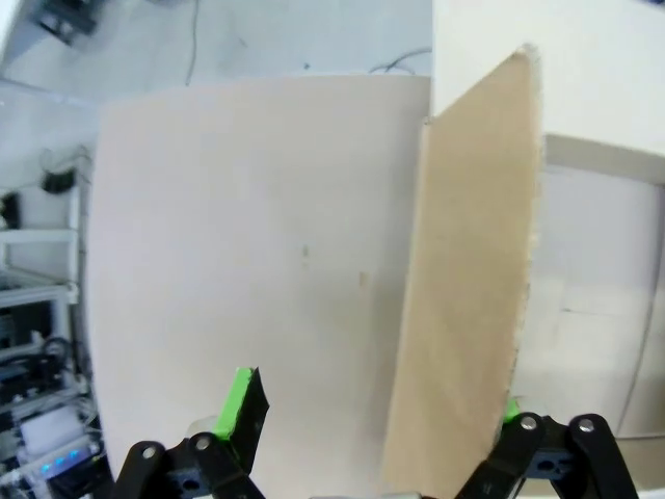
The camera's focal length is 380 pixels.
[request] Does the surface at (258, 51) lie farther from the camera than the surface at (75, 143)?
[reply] no
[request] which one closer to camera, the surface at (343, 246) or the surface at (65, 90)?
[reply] the surface at (343, 246)
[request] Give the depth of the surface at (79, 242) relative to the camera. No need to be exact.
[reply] 152 cm
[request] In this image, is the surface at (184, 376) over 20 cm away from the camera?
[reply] yes
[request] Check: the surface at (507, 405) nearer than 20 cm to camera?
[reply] yes
